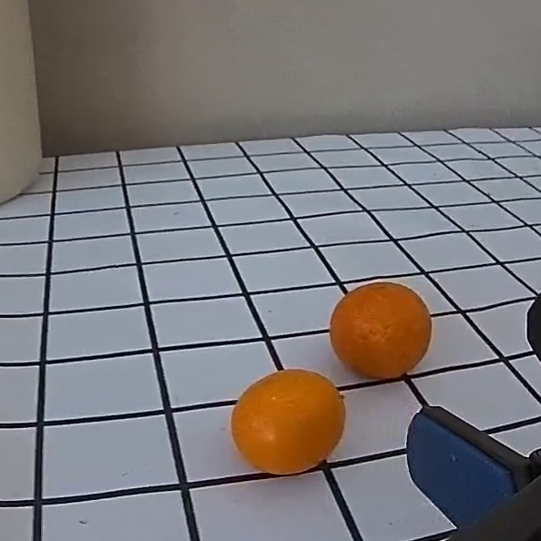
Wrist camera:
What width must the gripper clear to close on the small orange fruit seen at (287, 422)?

roughly 3.6 centimetres

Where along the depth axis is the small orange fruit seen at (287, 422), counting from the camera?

roughly 20.0 centimetres

